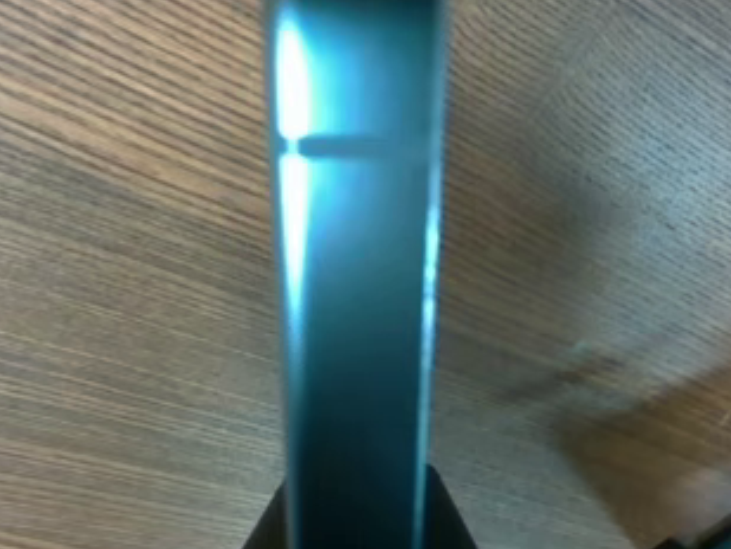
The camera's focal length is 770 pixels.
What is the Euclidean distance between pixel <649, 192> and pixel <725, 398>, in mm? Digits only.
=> 107
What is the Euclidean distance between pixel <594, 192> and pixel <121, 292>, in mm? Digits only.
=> 137
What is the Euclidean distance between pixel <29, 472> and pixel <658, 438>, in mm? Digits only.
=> 220
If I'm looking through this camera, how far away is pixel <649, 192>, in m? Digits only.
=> 0.232
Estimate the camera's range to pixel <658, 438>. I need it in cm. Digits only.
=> 29.4
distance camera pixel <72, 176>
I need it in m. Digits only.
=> 0.182
